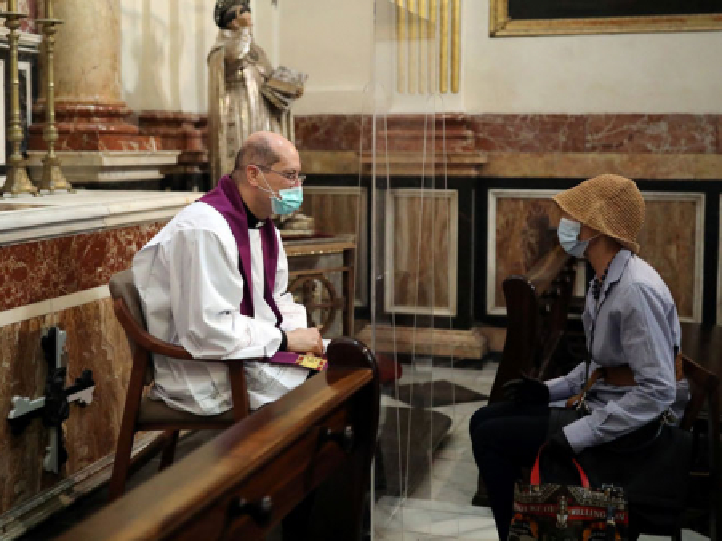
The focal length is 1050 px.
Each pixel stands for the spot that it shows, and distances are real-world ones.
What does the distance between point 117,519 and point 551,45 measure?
543cm

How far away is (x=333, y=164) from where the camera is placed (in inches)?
271

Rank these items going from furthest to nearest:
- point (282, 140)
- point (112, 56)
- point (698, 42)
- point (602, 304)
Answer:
point (698, 42) → point (112, 56) → point (282, 140) → point (602, 304)

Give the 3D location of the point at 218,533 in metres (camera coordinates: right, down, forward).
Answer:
(-0.23, 0.42, 1.70)

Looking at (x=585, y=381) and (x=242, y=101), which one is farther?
(x=242, y=101)

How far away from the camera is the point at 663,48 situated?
6.19 metres

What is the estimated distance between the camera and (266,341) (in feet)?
11.0

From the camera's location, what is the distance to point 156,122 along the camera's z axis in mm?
5916

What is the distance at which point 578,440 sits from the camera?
2.88 m

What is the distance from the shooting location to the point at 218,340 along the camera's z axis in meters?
3.23

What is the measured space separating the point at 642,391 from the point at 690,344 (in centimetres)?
183

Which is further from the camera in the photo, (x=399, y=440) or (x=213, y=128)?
(x=213, y=128)

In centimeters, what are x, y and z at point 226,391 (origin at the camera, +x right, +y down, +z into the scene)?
(-43, 38, 335)

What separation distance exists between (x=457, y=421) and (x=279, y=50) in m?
3.03

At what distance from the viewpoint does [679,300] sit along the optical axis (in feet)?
20.6

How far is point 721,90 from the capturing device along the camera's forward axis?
6.10 metres

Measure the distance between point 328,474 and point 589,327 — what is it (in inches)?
45.7

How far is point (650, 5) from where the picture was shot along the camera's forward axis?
20.3 ft

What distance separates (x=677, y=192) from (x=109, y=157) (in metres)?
3.29

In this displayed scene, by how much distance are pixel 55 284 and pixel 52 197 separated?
75 centimetres

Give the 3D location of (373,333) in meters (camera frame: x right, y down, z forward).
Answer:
(0.04, 0.19, 3.20)

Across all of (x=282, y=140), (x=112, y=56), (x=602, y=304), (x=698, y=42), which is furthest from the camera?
(x=698, y=42)

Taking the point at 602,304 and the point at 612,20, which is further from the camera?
the point at 612,20
